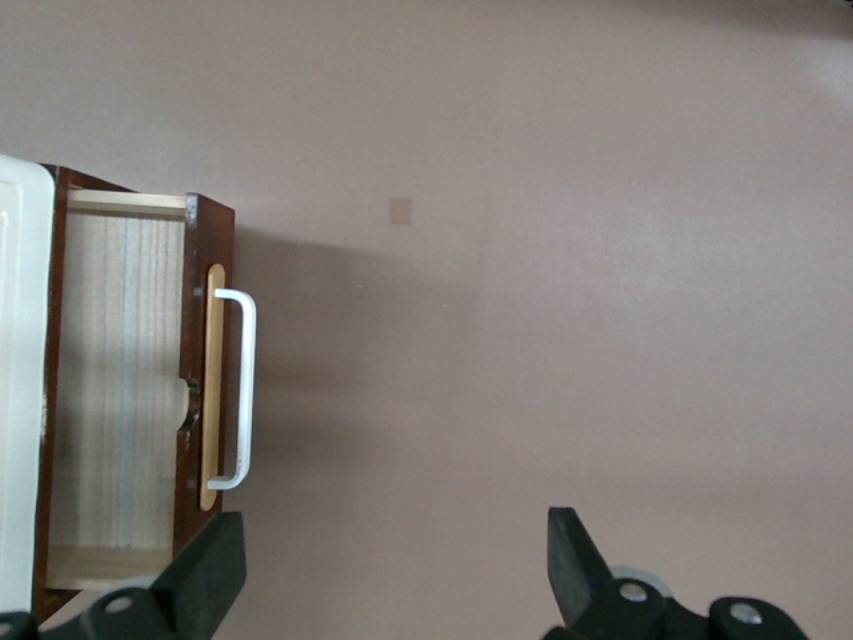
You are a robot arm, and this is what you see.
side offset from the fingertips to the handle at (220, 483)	16.5 centimeters to the left
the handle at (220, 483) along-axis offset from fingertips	25.9 centimeters
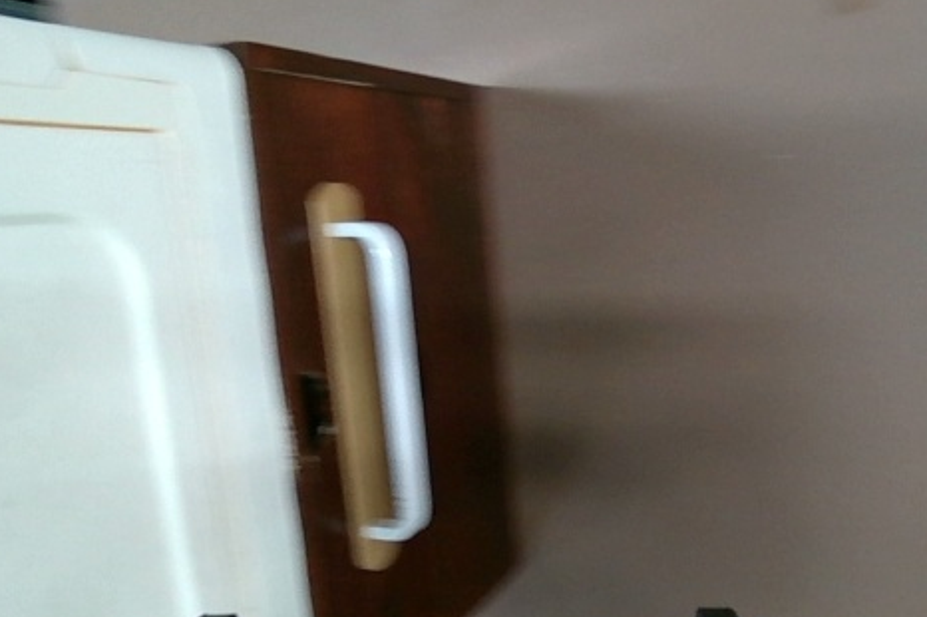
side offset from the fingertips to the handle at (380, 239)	5.5 centimeters to the left
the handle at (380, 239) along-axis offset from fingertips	22.5 centimeters
